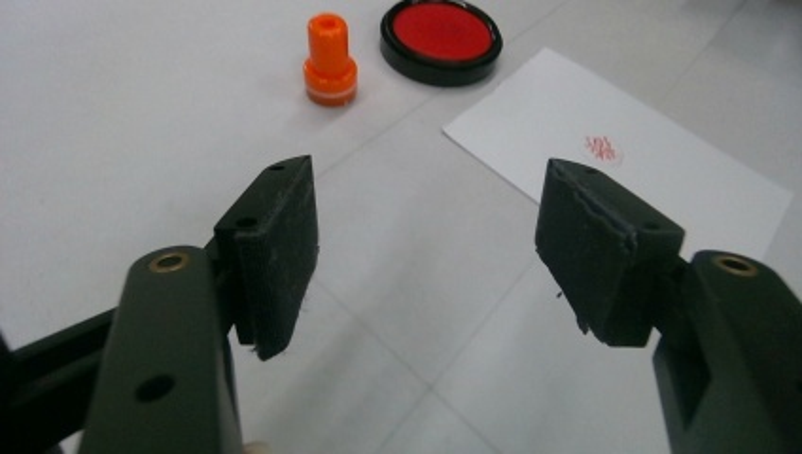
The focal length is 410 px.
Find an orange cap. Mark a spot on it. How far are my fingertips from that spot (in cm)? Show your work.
Where the fingertips would meet: at (419, 209), depth ≈ 10.8 cm
Orange cap: at (330, 67), depth ≈ 18.9 cm
Forward = object depth - fingertip depth = 18.9 - 10.8 = 8.1 cm
Right of the fingertips ≈ -3.7 cm
Down from the fingertips ≈ -6.9 cm
Straight-line distance = sqrt(forward^2 + right^2 + down^2) = sqrt(8.1^2 + (-3.7)^2 + (-6.9)^2) = 11.3 cm
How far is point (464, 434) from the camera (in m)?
0.129
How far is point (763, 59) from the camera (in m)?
0.273
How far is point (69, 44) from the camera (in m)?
0.204
